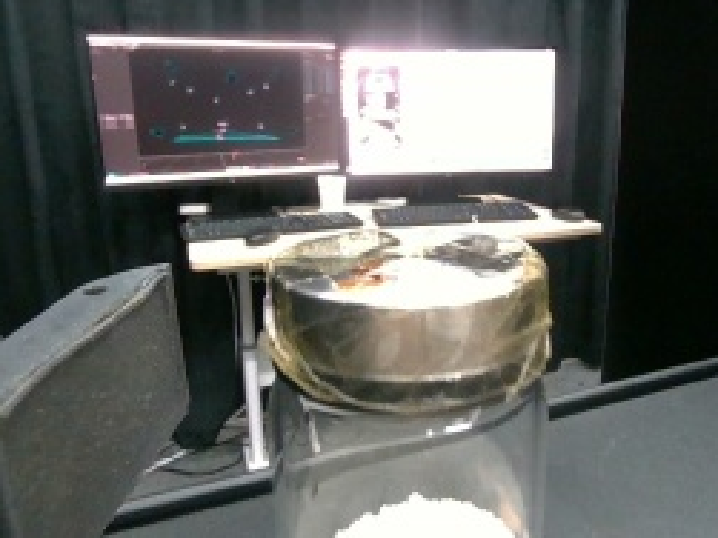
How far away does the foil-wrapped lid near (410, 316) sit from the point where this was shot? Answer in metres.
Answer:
Its depth is about 0.097 metres.
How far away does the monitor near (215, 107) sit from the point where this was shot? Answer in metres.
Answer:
Its depth is about 1.704 metres.
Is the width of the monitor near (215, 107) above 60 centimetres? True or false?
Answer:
false
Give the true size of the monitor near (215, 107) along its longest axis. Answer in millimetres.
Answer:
Roughly 643 millimetres at its longest.
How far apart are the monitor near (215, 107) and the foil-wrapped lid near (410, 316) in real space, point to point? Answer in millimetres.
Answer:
Just about 1751 millimetres.
